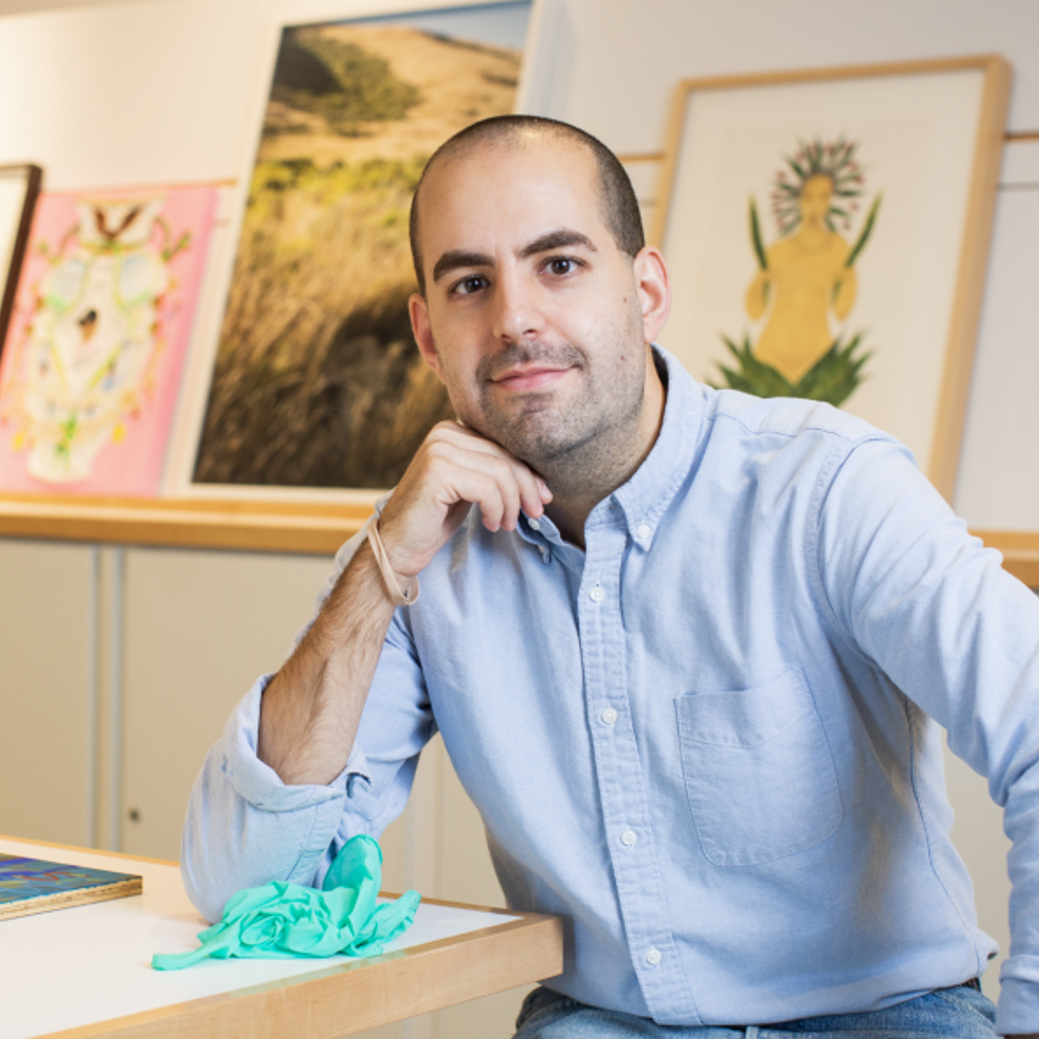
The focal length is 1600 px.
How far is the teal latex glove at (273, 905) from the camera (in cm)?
140.7
